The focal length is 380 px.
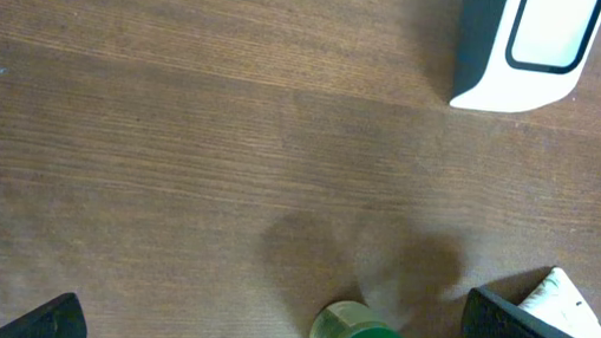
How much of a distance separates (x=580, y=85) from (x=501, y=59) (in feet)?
0.557

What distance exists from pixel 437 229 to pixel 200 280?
22.7cm

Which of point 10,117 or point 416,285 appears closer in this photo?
point 10,117

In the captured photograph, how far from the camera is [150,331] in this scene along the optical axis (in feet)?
1.016

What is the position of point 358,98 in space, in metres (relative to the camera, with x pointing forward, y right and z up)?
(0.353, 0.052, 0.064)

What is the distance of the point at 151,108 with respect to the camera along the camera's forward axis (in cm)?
30.7

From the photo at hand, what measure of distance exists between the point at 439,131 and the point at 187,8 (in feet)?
0.832

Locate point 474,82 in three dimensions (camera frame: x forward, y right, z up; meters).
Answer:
(0.332, 0.145, 0.073)

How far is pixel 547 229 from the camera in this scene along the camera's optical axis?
1.342ft

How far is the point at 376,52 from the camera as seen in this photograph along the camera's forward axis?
35.6 cm

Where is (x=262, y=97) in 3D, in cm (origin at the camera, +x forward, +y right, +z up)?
(33.0, -3.3, 6.1)

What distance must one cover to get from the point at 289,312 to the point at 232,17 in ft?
0.858

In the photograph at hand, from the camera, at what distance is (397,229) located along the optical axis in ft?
1.199

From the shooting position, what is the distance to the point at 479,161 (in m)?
0.386

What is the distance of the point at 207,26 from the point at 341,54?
12.0 cm

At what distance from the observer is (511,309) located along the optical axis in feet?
0.280

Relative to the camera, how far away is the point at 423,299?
1.228ft

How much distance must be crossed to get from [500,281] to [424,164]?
0.147 meters

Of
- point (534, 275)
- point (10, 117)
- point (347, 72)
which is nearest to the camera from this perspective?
point (10, 117)

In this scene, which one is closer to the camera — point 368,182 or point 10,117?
point 10,117

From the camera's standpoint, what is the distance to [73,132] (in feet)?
0.959

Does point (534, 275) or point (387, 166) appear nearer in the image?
point (387, 166)

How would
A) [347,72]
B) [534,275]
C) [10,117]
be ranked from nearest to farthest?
1. [10,117]
2. [347,72]
3. [534,275]
